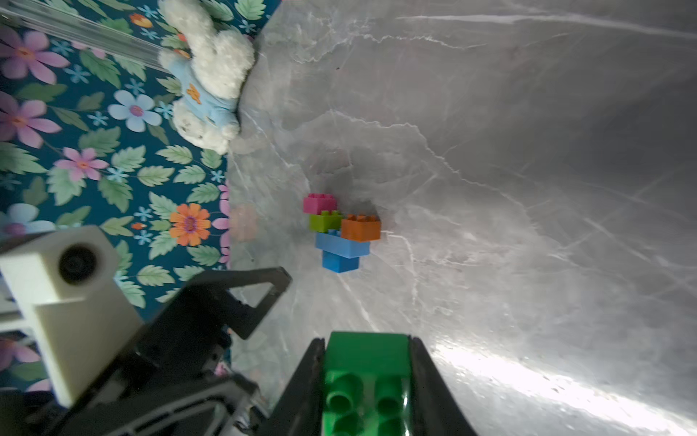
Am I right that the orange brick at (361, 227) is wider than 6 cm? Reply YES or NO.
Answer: NO
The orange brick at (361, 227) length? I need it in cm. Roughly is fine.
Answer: Approx. 4 cm
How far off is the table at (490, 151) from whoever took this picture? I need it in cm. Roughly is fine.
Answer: Approx. 19 cm
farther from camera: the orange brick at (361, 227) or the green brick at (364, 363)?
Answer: The orange brick
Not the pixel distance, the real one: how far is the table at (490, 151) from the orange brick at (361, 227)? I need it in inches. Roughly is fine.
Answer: Approx. 5 in
